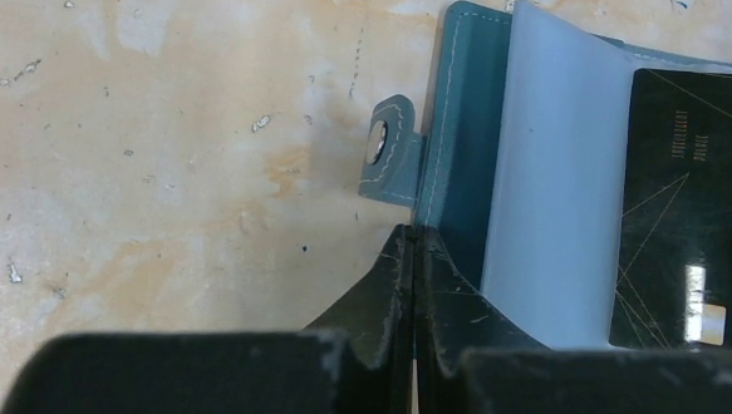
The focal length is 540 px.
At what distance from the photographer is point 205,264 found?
0.149 meters

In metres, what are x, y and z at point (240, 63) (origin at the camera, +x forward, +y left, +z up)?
(0.152, 0.035, 0.040)

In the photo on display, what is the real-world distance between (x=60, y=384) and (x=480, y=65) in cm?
13.2

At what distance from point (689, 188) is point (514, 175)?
5.4 centimetres

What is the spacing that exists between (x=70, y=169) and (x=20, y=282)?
0.030 metres

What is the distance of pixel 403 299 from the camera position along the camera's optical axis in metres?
0.094

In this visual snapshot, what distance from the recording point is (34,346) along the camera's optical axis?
144 mm

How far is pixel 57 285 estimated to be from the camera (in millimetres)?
145

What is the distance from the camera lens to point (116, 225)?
0.147 metres

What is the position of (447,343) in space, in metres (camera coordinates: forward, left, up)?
(0.074, -0.011, -0.018)

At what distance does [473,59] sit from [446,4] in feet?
0.082

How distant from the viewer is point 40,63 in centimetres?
14.7

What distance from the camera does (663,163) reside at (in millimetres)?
149

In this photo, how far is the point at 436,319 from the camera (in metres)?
0.084

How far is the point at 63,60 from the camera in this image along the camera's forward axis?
14.8cm

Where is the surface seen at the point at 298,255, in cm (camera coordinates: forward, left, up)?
(15.2, 1.8, -1.3)

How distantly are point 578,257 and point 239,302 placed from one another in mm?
93
